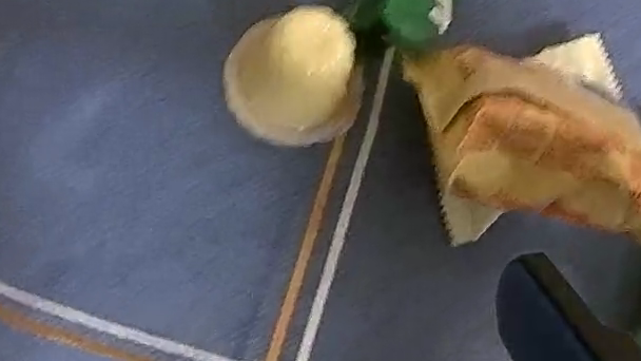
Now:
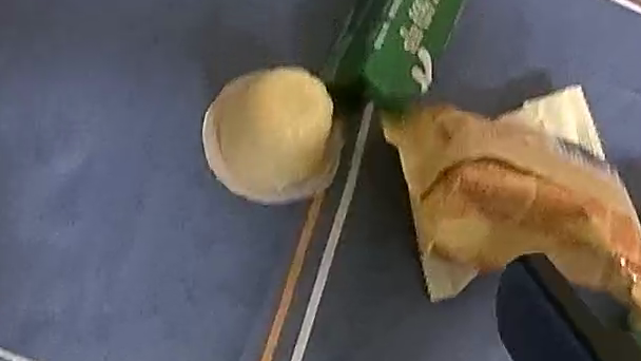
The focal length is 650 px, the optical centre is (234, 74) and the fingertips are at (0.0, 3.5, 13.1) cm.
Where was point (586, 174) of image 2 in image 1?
[606, 112]
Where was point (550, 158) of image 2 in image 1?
[570, 95]
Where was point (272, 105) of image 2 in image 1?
[293, 46]
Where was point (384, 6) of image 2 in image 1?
out of view
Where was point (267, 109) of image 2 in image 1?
[288, 50]
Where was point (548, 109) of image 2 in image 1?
[567, 54]
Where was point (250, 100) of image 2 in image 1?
[272, 43]
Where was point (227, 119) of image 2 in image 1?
[248, 63]
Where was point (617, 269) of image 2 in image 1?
[637, 208]
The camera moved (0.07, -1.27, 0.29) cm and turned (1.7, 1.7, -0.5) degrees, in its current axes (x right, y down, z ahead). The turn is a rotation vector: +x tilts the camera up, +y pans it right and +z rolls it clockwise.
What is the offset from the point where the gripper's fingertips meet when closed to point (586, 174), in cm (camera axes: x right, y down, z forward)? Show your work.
Same point in image 1: (606, 112)
Lens distortion: too large to triangulate
Depth ≈ 17.6 cm
Right of the camera ≈ 10.8 cm
Down from the camera ≈ 3.1 cm
Offset = (right, down, depth) - fingertips = (10.8, 3.1, 17.6) - (0.0, 3.5, 13.1) = (10.8, -0.4, 4.5) cm
Would the fingertips close on that exact spot? no
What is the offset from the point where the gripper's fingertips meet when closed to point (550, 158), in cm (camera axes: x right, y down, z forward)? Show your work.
Same point in image 1: (570, 95)
Lens distortion: too large to triangulate
Depth ≈ 17.5 cm
Right of the camera ≈ 9.4 cm
Down from the camera ≈ 2.5 cm
Offset = (right, down, depth) - fingertips = (9.4, 2.5, 17.5) - (0.0, 3.5, 13.1) = (9.4, -1.0, 4.4) cm
Would the fingertips close on that exact spot? no
